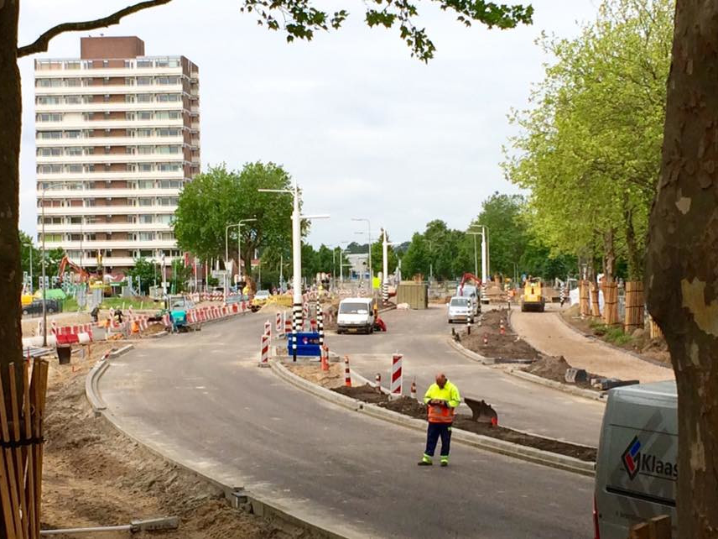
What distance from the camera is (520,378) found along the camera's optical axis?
29416 mm

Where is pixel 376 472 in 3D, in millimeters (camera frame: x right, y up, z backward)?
(280, -3306, -15053)

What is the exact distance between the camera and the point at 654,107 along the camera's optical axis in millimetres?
32581

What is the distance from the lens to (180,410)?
74.9 feet

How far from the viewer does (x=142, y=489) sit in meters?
14.7

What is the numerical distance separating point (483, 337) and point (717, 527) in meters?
41.1

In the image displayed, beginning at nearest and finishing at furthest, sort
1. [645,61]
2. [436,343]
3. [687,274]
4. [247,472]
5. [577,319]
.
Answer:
1. [687,274]
2. [247,472]
3. [645,61]
4. [436,343]
5. [577,319]

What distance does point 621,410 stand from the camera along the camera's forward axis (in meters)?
7.92

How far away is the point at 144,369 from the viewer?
107 ft

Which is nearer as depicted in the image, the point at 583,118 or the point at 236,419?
the point at 236,419

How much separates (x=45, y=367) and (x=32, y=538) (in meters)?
1.44

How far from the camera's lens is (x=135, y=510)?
43.5 feet

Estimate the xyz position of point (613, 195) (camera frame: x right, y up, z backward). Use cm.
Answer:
(1058, 309, -3852)

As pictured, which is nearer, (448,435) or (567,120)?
(448,435)

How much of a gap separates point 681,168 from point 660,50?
105ft

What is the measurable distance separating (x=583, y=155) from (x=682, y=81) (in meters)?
31.7

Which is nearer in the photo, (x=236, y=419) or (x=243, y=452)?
(x=243, y=452)

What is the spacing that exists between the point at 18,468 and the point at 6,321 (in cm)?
124

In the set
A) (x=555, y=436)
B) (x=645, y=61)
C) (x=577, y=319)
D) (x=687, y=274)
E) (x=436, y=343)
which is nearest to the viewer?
(x=687, y=274)

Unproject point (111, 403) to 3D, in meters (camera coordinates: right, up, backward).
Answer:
(-6.50, -3.52, -24.16)

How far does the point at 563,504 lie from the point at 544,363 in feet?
61.1

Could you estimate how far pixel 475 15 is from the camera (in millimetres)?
12089

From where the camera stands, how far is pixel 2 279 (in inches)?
304
